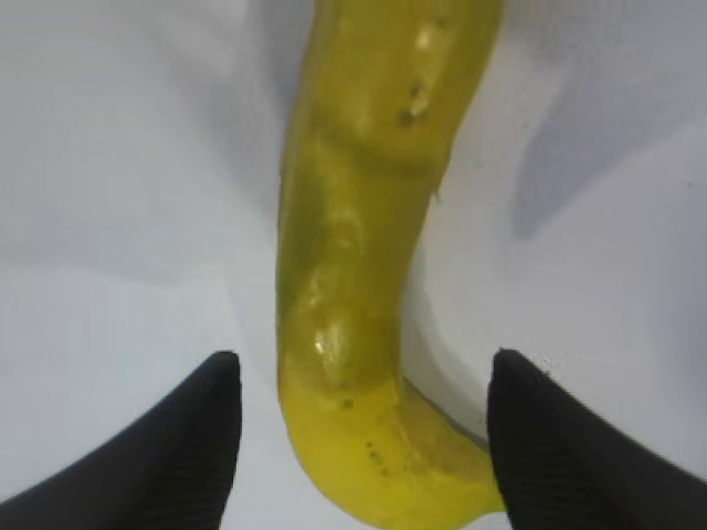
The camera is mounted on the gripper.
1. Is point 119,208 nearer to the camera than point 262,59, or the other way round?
Point 262,59.
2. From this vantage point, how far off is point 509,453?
4.1 inches.
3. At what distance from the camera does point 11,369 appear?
6.9 inches.
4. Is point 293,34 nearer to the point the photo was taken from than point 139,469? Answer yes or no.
No.
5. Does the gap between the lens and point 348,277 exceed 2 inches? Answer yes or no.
Yes.
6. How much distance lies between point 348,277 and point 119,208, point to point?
2.9 inches.
